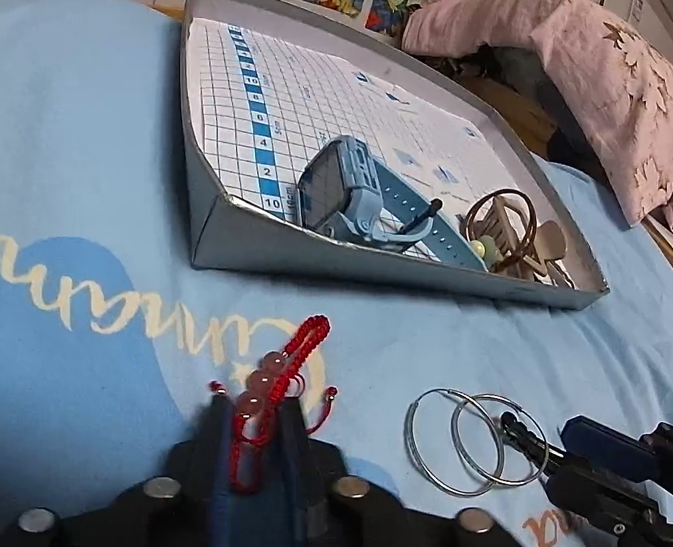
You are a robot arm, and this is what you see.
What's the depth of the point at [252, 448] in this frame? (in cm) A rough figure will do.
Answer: It's 10 centimetres away.
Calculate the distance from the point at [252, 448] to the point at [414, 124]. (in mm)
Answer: I'd say 300 millimetres.
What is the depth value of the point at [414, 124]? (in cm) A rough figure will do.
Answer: Approximately 33 centimetres.
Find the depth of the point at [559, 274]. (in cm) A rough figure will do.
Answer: Close to 30 centimetres.
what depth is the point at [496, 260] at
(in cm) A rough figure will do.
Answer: Looks like 23 centimetres.
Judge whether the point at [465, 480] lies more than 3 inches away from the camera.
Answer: yes
